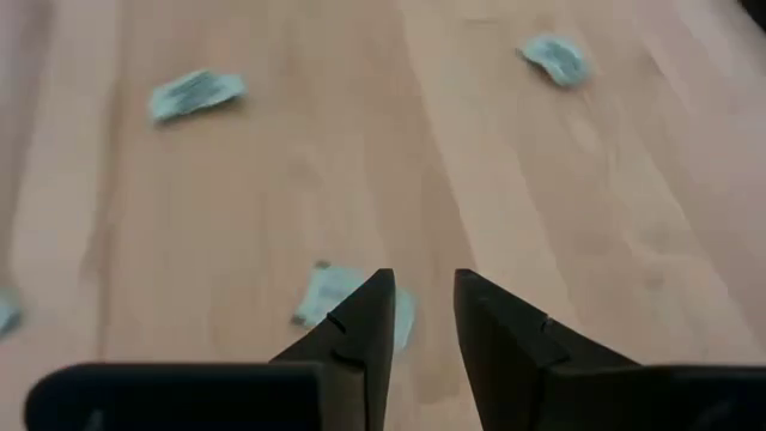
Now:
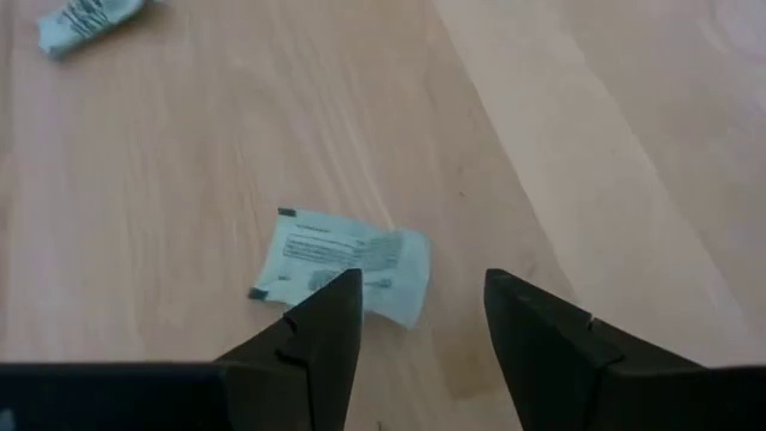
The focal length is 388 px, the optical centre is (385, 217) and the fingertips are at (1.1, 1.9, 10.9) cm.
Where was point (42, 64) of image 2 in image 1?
[148, 126]
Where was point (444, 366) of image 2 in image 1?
[417, 381]
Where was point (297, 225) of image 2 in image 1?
[328, 276]
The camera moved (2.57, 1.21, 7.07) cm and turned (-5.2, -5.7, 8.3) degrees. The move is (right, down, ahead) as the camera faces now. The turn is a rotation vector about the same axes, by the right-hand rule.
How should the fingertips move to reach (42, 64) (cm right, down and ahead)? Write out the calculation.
In image 1: (148, 126)
Lens distortion: small
Corrected for the turn = (148, 126) rotated by (5.2, 5.7, -8.3) degrees = (181, 126)
Disparity in x = 181 - 42 = 139 px
Pixels from centre = 181 - 385 = -204 px
Depth = (focal length * move right - pixels from centre * move ahead) / disparity = (388 * 2.57 - (-204) * 7.07) / 139 = (997.16 - (-1442.28)) / 139 = 2439.44 / 139 = 17.5 cm
Right of the camera ~ -15.7 cm
Down from the camera ~ -7.0 cm
From the fingertips = (right, down, depth) - fingertips = (-15.7, -7.0, 17.5) - (1.1, 1.9, 10.9) = (-16.8, -8.9, 6.6) cm
If I closed now, would that point be between the fingertips? no
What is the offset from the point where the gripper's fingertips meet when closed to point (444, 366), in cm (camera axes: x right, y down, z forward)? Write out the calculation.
In image 1: (417, 381)
Lens distortion: small
Corrected for the turn = (417, 381) rotated by (5.2, 5.7, -8.3) degrees = (475, 334)
Disparity in y = 334 - 366 = -32 px
Pixels from centre = 334 - 217 = 117 px
Depth = (focal length * move down - pixels from centre * move ahead) / disparity = (388 * 1.21 - 117 * 7.07) / (-32) = (469.48 - 827.19) / (-32) = -357.71 / (-32) = 11.2 cm
Right of the camera = (x - centre x) * depth / focal length = (444 - 385) * 11.2 / 388 = 1.7 cm
Down from the camera = (y - centre y) * depth / focal length = (366 - 217) * 11.2 / 388 = 4.3 cm
From the fingertips = (right, down, depth) - fingertips = (1.7, 4.3, 11.2) - (1.1, 1.9, 10.9) = (0.6, 2.4, 0.3) cm
If I closed now, would that point be between the fingertips? no
